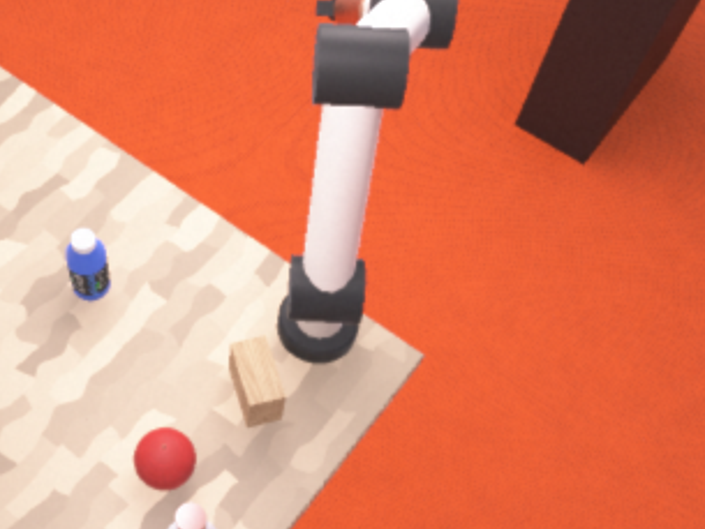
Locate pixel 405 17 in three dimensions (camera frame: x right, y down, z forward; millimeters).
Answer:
(56, -265, 1064)

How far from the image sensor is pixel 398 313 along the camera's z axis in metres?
2.082

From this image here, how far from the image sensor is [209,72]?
93.14 inches

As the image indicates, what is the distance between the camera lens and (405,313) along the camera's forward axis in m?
2.084

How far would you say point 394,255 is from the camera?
2.157m

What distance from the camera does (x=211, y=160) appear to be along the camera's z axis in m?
2.227

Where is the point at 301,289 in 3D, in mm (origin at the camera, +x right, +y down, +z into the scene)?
(-62, 31, 1179)

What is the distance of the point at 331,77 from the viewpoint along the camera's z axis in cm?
97.6

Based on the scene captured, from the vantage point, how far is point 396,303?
209.3 cm

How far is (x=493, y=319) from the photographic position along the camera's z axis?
6.904 feet
